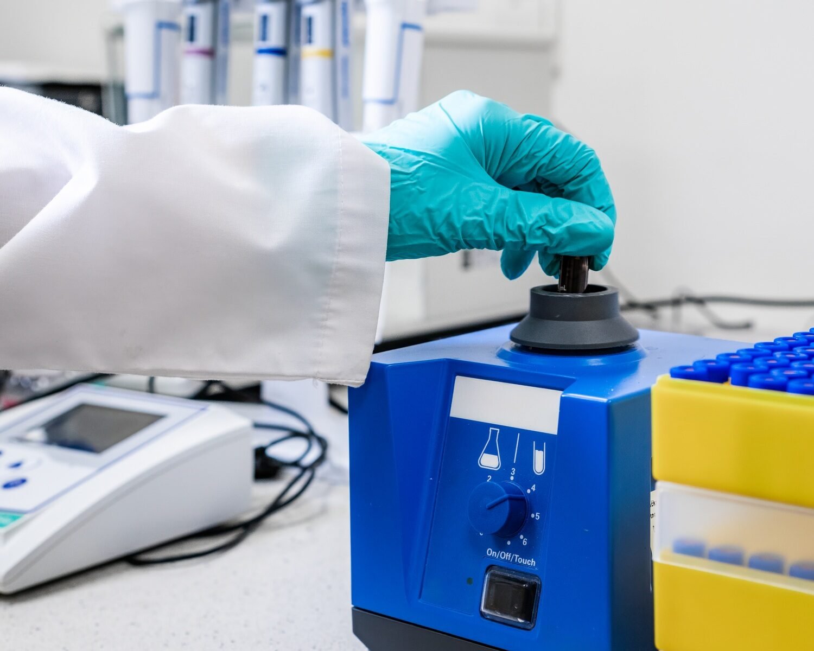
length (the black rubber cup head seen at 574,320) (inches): 2.5
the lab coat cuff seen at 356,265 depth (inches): 28.0
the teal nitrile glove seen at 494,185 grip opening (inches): 3.2
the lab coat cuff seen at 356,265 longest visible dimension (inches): 5.1
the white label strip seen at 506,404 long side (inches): 2.2
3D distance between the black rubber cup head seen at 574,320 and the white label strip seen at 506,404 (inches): 2.8
